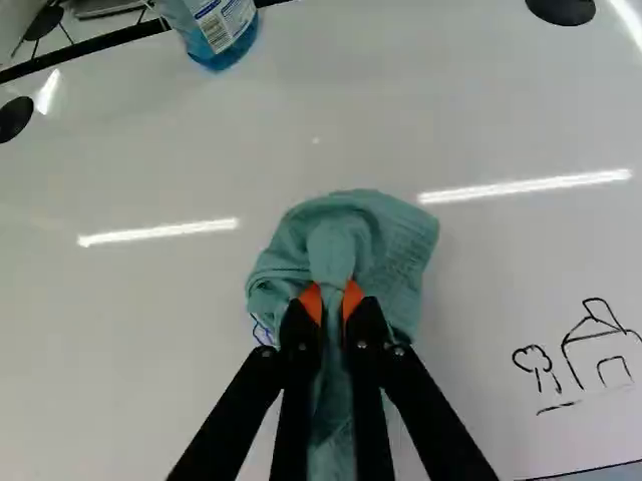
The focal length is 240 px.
Camera distance of pixel [370, 160]?
A) 0.14 metres
B) 0.54 metres
C) 0.27 metres
C)
Camera distance of pixel [501, 41]?
A) 0.49 metres
B) 0.29 metres
C) 0.82 metres
D) 1.37 metres
B)
Camera distance of pixel [301, 148]?
A) 0.11 metres
B) 0.28 metres
C) 0.18 metres
D) 0.07 metres
B)
Camera distance of pixel [320, 361]?
A) 0.12 metres
B) 0.19 metres
A)
Camera distance of pixel [429, 327]?
A) 0.05 metres
B) 0.14 metres
C) 0.22 metres
D) 0.09 metres
C)
